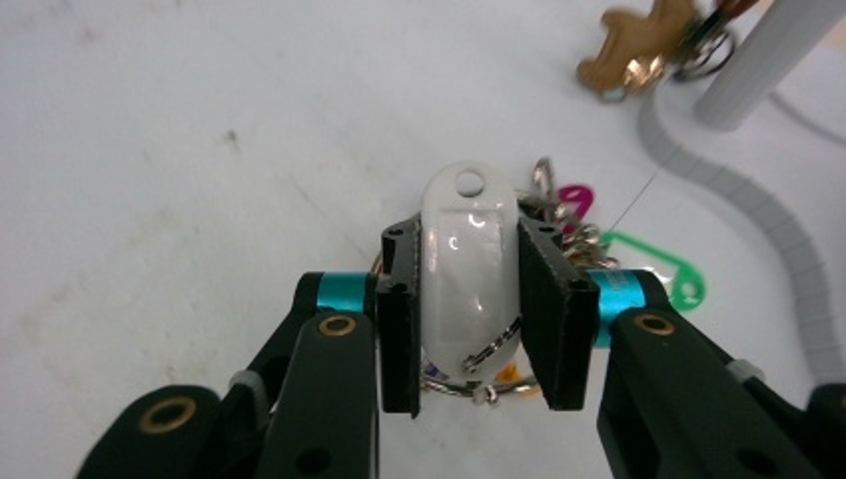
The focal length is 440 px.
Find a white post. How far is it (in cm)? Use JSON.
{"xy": [797, 22], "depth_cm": 14.4}
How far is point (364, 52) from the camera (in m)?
0.235
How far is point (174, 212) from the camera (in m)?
0.202
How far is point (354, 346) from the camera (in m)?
0.065
